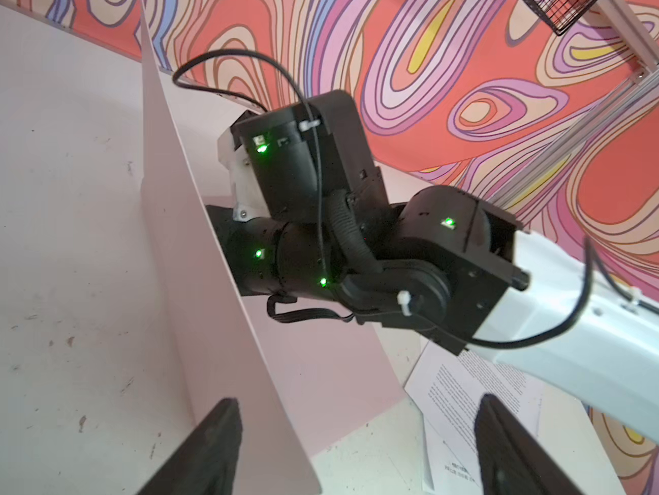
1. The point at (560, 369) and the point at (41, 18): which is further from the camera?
The point at (41, 18) is the farther one.
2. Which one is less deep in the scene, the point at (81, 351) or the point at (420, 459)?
The point at (81, 351) is closer.
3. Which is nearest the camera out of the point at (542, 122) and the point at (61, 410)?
The point at (61, 410) is closer to the camera.
